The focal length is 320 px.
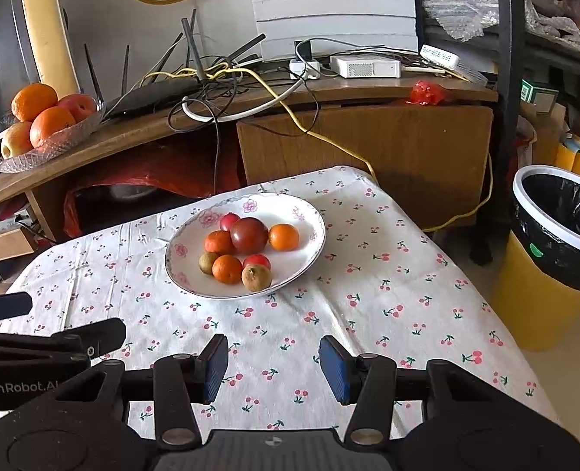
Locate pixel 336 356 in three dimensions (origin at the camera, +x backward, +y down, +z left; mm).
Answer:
(-103, 41, -16)

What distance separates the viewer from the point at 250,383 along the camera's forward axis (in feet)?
0.76

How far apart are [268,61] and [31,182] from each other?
1.824ft

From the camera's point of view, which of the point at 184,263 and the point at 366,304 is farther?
the point at 184,263

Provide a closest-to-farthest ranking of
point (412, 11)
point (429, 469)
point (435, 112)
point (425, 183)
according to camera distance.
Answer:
point (429, 469) → point (435, 112) → point (425, 183) → point (412, 11)

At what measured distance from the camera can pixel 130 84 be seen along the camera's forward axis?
2.133ft

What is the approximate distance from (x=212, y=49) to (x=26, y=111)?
1.434 ft

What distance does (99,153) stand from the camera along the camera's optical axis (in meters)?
0.41

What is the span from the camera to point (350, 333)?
25.7cm

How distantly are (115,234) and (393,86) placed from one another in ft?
1.51

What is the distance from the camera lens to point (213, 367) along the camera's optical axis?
96mm

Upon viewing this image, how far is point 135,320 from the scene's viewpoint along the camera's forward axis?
299 millimetres

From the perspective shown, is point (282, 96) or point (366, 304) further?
point (282, 96)

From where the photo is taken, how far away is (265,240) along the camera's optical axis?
339mm

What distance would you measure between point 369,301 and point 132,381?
9.36 inches

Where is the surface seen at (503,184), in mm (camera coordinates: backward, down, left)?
(-525, -109, -417)

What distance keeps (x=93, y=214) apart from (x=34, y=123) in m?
0.21

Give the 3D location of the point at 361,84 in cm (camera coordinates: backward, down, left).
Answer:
(-44.2, -23.0, -10.9)

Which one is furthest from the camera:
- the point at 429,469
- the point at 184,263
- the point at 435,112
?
the point at 435,112

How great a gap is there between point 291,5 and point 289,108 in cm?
36.2

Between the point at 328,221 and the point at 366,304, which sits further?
the point at 328,221

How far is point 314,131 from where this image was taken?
1.456ft

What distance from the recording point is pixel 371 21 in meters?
0.61
